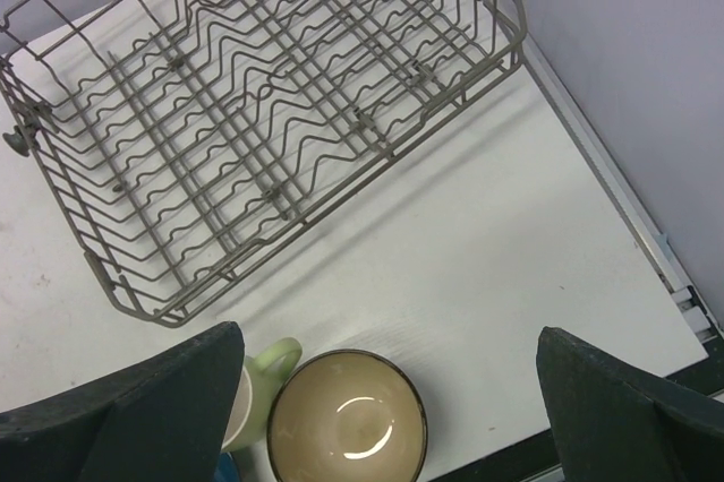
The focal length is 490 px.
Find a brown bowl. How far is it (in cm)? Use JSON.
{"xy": [348, 419], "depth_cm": 43.5}
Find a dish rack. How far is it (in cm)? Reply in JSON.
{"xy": [207, 129], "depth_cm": 55.7}
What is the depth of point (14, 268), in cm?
55.7
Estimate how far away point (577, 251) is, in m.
0.457
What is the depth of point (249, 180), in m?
0.530
